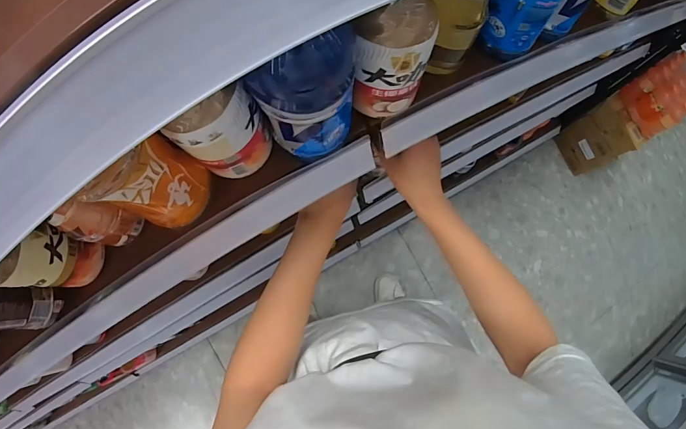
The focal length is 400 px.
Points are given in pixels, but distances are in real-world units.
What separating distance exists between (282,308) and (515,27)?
14.60 inches

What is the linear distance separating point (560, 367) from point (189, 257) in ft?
1.24

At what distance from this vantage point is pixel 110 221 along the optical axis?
0.30 meters

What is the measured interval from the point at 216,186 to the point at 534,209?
52.32 inches

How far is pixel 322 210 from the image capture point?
0.46 metres

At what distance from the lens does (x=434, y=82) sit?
359mm

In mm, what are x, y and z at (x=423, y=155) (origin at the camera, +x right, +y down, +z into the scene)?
(93, -69, 458)

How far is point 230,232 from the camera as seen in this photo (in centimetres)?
38.3

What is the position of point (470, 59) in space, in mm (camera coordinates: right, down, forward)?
(129, -157, 368)

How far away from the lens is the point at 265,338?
0.40 metres

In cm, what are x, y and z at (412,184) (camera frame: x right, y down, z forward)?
(7.8, -3.5, 44.9)

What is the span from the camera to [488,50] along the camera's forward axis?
0.37 metres

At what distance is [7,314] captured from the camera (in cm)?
25.1

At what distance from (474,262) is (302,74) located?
282 millimetres

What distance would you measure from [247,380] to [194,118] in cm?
26.8

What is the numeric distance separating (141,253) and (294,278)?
0.545 ft

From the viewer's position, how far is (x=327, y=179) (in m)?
0.38

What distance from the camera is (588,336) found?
1319 mm
